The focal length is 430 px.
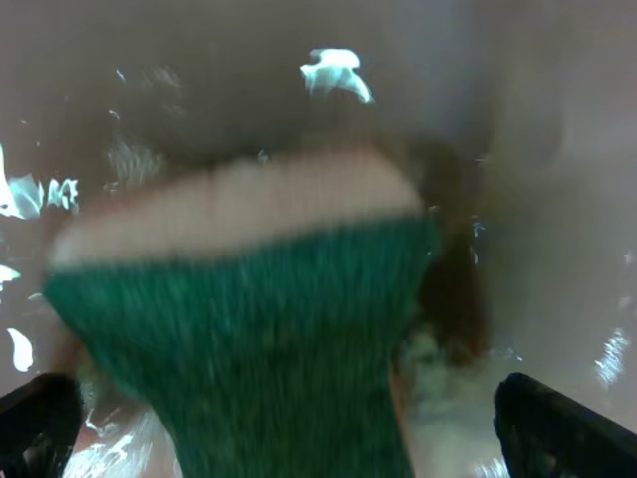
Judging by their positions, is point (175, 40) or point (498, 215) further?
point (498, 215)

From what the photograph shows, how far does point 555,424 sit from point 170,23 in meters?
0.09

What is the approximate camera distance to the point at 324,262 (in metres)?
0.07

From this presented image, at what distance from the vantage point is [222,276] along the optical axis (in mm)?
72

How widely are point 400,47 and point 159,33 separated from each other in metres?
0.04

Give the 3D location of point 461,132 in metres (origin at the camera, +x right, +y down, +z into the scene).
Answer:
(0.026, -0.019, 0.080)

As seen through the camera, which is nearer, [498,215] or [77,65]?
[77,65]

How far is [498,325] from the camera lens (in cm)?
10.0

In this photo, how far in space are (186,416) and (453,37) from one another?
8.1cm

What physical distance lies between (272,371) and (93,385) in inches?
1.66

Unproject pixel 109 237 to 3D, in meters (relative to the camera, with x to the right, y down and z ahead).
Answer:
(-0.036, 0.000, 0.073)

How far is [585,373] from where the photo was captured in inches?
4.45

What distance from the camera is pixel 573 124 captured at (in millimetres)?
83

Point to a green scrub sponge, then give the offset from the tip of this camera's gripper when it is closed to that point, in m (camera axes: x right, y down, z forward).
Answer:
[248,319], offset (-0.004, -0.020, -0.021)

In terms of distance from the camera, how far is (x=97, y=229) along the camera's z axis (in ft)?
0.24

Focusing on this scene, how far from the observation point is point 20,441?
0.234ft

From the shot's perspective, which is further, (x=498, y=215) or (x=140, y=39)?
(x=498, y=215)

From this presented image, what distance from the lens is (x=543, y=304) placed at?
0.10m
